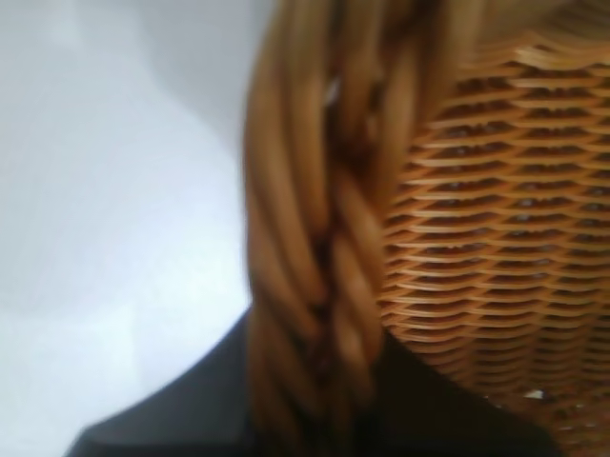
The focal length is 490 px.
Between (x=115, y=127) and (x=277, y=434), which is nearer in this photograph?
(x=277, y=434)

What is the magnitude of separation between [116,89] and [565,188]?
0.423 ft

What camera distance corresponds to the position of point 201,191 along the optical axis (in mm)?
150

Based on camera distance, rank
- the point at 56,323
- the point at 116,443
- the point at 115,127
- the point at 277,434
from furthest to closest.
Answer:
the point at 56,323 → the point at 115,127 → the point at 277,434 → the point at 116,443

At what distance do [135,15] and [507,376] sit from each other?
0.166 metres

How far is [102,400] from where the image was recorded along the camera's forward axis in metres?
0.179

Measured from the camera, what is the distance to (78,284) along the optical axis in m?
0.156

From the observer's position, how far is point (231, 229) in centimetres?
15.7

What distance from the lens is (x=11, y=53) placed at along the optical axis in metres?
0.125

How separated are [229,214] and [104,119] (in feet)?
0.147

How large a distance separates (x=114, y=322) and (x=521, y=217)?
13.4 centimetres

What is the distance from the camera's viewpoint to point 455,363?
0.564ft

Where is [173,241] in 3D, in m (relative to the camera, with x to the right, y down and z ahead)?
(-0.043, 0.008, 0.155)

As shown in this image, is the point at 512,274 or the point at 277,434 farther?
the point at 512,274

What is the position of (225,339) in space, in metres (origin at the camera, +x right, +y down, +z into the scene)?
(-0.016, 0.023, 0.091)

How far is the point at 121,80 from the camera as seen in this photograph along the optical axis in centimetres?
13.2

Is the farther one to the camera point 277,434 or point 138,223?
point 138,223

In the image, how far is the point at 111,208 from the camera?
0.147m

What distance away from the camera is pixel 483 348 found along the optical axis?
0.171 m

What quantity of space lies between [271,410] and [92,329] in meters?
0.111

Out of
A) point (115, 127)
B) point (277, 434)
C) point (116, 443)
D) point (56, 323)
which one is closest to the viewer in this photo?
point (116, 443)

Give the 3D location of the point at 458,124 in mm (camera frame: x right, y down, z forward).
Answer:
(39, -24, 130)
